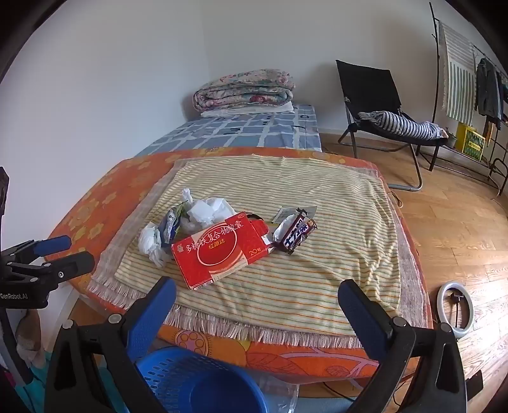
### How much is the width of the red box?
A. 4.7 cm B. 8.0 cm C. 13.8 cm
B. 8.0 cm

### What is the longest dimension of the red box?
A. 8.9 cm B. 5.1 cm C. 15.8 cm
C. 15.8 cm

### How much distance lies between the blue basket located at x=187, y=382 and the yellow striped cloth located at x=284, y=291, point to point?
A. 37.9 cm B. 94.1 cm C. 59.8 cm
A. 37.9 cm

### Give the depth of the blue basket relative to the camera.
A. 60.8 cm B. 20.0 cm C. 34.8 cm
C. 34.8 cm

